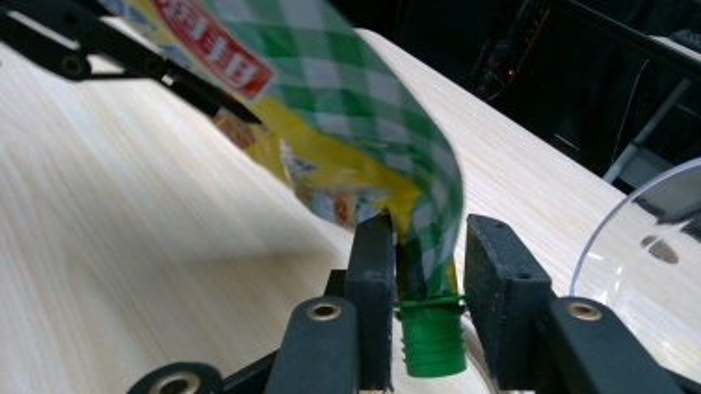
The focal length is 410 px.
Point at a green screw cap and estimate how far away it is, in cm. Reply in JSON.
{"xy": [434, 344], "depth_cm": 9.9}
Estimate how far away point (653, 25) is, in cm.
146.9
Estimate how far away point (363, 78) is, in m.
0.088
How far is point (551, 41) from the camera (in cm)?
182.4
